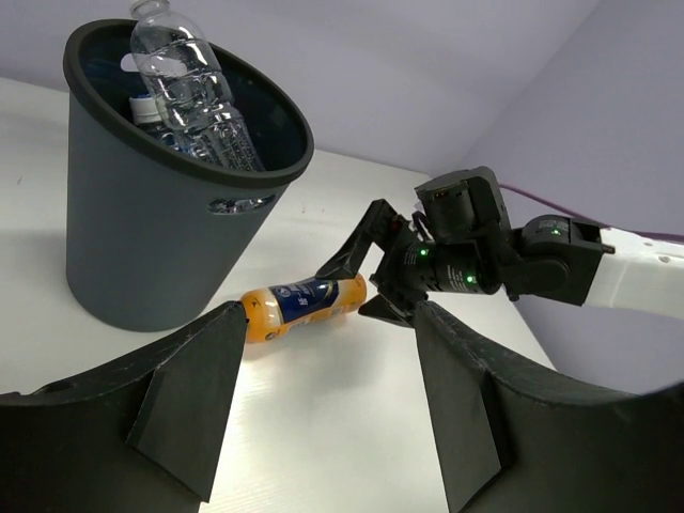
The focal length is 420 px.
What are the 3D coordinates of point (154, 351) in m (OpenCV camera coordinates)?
(-0.044, 0.020, 0.096)

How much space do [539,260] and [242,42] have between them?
55.7 centimetres

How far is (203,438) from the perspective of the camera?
0.354 ft

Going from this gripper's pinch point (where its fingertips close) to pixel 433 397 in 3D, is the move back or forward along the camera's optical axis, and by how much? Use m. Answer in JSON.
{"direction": "back", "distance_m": 0.028}

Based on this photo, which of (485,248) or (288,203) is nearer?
(485,248)

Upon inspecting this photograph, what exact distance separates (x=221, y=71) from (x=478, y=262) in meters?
0.299

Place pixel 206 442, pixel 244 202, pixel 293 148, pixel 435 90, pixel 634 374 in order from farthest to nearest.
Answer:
pixel 435 90 > pixel 634 374 > pixel 293 148 > pixel 244 202 > pixel 206 442

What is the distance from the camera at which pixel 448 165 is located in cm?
108.1

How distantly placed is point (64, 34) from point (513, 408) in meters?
0.716

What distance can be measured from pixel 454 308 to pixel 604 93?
521 millimetres

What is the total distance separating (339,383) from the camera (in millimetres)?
523

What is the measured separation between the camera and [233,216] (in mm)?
319

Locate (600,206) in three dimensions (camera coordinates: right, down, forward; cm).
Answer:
(50.1, -11.0, 81.4)

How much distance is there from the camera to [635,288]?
34.5 cm

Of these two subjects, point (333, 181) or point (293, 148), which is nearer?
point (293, 148)

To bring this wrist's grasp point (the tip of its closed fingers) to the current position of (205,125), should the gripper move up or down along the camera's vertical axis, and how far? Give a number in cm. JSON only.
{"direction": "up", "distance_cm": 13.0}

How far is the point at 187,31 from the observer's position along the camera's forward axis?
34.6 centimetres

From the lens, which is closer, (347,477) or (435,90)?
(347,477)

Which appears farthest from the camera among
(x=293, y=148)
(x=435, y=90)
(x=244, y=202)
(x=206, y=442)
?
(x=435, y=90)

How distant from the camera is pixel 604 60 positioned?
812 mm

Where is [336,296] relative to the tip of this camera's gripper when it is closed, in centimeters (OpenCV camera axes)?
(-0.5, 2.6, 37.5)

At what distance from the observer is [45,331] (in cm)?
38.7

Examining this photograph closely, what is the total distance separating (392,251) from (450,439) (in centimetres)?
36.6

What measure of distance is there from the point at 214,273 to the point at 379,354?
287mm

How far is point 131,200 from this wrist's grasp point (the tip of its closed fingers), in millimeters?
208

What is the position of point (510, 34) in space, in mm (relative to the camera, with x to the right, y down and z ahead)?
(325, -448, 813)

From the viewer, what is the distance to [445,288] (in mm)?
432
